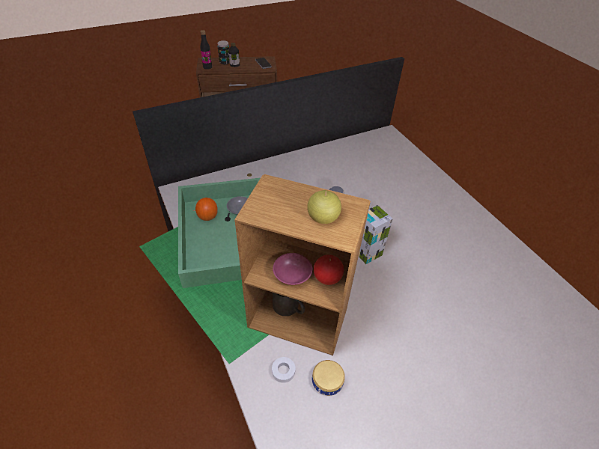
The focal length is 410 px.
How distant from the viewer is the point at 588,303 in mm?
1289

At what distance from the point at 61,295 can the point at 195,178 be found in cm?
117.9

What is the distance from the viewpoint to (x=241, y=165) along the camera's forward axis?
5.586 ft

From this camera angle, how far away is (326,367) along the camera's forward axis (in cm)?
107.9

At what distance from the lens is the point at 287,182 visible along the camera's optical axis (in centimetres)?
94.7

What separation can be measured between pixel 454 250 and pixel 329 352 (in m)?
0.599

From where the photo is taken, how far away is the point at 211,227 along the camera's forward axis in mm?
1451

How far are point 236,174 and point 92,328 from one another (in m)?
1.159

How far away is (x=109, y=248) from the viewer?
2438 millimetres

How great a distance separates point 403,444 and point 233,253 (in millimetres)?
748

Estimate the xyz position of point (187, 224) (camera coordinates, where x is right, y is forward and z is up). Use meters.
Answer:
(-0.400, 1.457, 0.001)

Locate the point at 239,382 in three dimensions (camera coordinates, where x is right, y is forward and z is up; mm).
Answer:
(-158, 1081, -417)

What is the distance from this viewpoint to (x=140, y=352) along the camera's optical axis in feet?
6.544

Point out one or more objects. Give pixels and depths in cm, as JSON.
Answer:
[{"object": "bowl", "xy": [236, 204], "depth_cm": 152.8}, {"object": "can", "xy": [328, 377], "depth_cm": 106.1}]

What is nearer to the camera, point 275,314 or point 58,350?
point 275,314

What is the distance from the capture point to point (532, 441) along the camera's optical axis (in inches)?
39.55

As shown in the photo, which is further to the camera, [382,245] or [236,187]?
[236,187]

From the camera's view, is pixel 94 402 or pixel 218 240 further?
pixel 94 402
